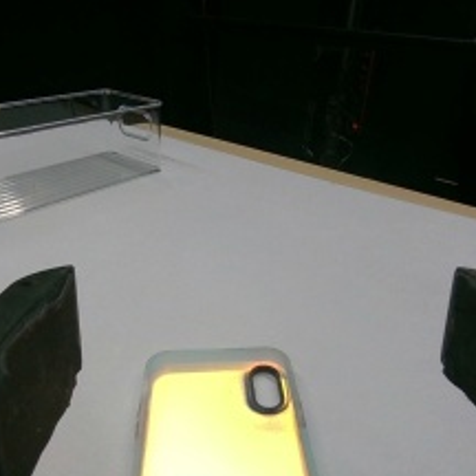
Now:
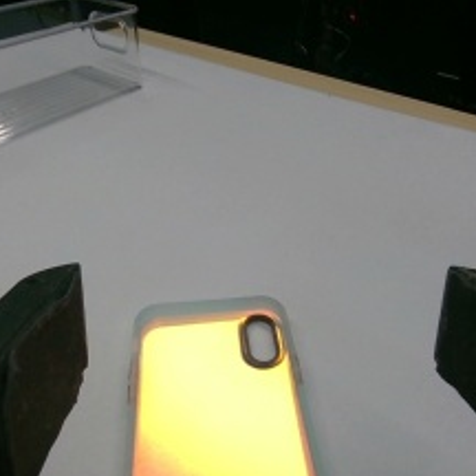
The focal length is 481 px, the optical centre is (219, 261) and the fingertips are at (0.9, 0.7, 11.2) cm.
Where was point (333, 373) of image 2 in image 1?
[337, 421]
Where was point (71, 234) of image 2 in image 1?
[89, 290]
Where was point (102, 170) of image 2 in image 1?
[121, 237]
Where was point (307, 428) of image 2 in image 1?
[311, 468]
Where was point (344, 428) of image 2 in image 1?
[348, 473]
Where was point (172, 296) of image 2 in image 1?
[182, 346]
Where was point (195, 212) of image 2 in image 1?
[206, 275]
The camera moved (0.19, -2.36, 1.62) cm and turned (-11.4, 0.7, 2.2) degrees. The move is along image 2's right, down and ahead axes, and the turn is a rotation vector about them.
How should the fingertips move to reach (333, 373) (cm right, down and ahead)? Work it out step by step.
In image 1: (337, 421)
Lens distortion: small
Corrected for the turn = (337, 421) rotated by (11.4, -0.7, -2.2) degrees = (330, 316)
Parallax in y = 316 - 373 = -57 px
Pixels from centre = 316 - 261 = 55 px
Depth = (focal length × move down - pixels from centre × move ahead) / parallax = (481 × (-2.36) - 55 × 1.62) / (-57) = (-1135.16 - 89.1) / (-57) = -1224.26 / (-57) = 21.5 cm
Right of the camera = (x - centre x) × depth / focal length = (333 - 219) × 21.5 / 481 = 5.1 cm
Down from the camera = (y - centre y) × depth / focal length = (373 - 261) × 21.5 / 481 = 5.0 cm
Offset = (right, down, depth) - fingertips = (5.1, 5.0, 21.5) - (0.9, 0.7, 11.2) = (4.2, 4.3, 10.3) cm
Is that point where the fingertips would close? no
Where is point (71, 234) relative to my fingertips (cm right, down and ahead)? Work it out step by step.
In image 1: (89, 290)
Lens distortion: small
Corrected for the turn = (89, 290) rotated by (11.4, -0.7, -2.2) degrees = (81, 199)
Parallax in y = 199 - 234 = -35 px
Pixels from centre = 199 - 261 = -62 px
Depth = (focal length × move down - pixels from centre × move ahead) / parallax = (481 × (-2.36) - (-62) × 1.62) / (-35) = (-1135.16 - (-100.44)) / (-35) = -1034.72 / (-35) = 29.6 cm
Right of the camera = (x - centre x) × depth / focal length = (71 - 219) × 29.6 / 481 = -9.1 cm
Down from the camera = (y - centre y) × depth / focal length = (234 - 261) × 29.6 / 481 = -1.7 cm
Offset = (right, down, depth) - fingertips = (-9.1, -1.7, 29.6) - (0.9, 0.7, 11.2) = (-10.0, -2.4, 18.4) cm
Is that point where the fingertips would close? no
